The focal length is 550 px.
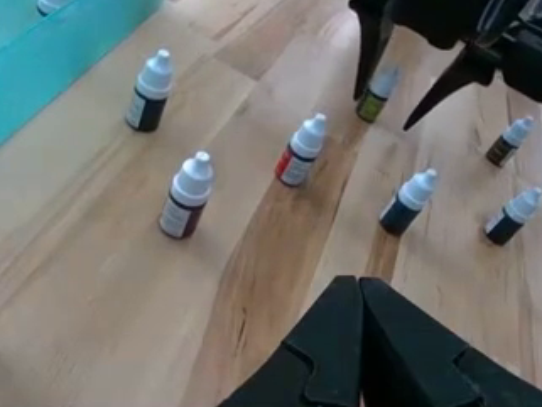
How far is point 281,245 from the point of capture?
0.970 feet

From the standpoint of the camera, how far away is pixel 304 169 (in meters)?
0.325

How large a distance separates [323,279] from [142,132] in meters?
0.132

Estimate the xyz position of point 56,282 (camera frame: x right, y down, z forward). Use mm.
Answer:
(-89, 33, 234)

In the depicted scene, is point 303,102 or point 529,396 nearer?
point 529,396

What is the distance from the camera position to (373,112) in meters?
0.416

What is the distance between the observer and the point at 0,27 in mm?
335

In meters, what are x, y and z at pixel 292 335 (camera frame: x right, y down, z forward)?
(0.003, 0.019, 0.077)

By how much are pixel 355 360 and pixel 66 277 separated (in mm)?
195

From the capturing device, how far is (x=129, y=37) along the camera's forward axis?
1.236 feet

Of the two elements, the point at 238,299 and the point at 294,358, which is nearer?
the point at 294,358

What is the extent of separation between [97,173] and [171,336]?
0.098 m

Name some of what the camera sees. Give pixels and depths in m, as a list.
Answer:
- food coloring (188, 195): 0.256 m

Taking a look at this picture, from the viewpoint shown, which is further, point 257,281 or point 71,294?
point 257,281

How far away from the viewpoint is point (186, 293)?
9.99 inches

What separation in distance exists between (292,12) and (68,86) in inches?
9.92

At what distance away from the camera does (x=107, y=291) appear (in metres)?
0.240

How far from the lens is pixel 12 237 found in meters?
0.242
